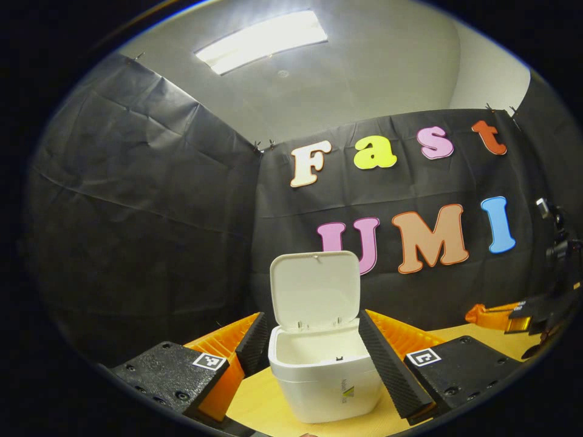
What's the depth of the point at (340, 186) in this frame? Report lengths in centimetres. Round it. I'd estimate 103 cm.
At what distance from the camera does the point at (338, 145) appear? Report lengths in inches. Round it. 44 in or so.
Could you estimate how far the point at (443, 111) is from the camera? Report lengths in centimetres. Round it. Somewhere near 74 cm.
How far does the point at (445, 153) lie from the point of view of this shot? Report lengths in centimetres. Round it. About 73 cm.
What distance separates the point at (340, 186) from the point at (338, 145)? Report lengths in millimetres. About 333 mm apart.
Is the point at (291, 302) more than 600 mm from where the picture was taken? no
